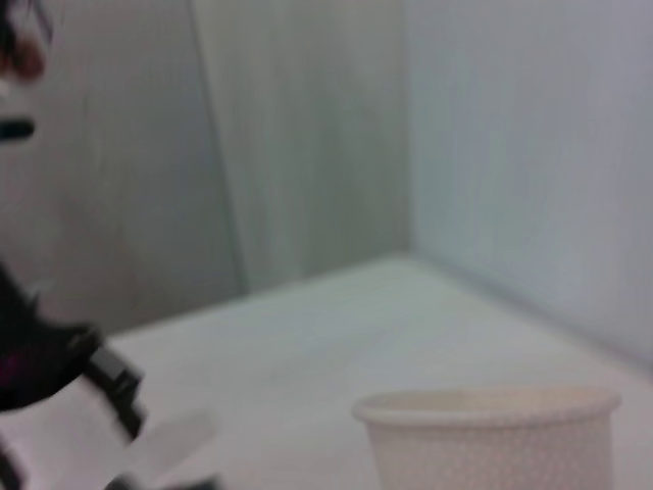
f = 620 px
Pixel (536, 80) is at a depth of 618 millimeters.
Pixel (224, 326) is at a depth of 744 millimeters.
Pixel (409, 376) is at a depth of 589 millimeters.
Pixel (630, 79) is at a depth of 524 millimeters.
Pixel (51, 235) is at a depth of 1547 millimeters.
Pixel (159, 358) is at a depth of 682 millimeters.
